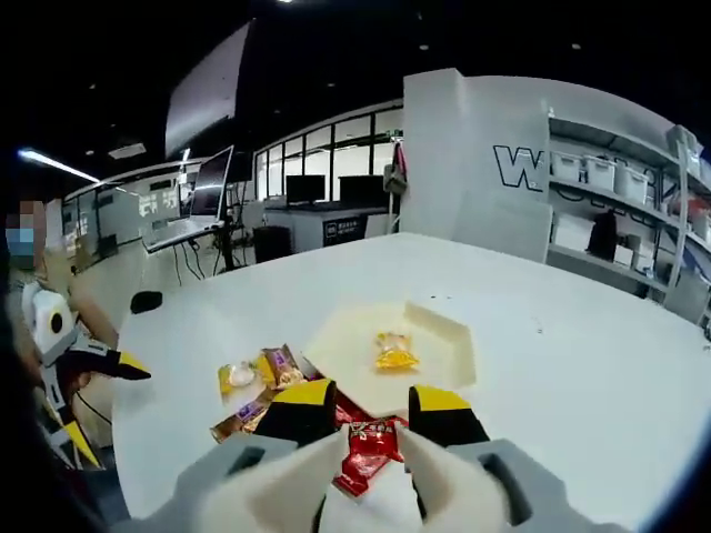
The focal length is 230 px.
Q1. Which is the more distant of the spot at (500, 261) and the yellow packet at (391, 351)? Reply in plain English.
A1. It would be the spot at (500, 261).

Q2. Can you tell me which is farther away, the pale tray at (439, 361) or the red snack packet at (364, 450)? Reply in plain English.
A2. Probably the pale tray.

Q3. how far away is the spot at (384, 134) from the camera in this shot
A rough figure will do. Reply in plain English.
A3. 3115 mm.

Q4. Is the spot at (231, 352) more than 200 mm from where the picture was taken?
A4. Yes.

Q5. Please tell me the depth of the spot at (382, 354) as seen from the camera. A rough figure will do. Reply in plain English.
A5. Roughly 272 mm from the viewpoint.

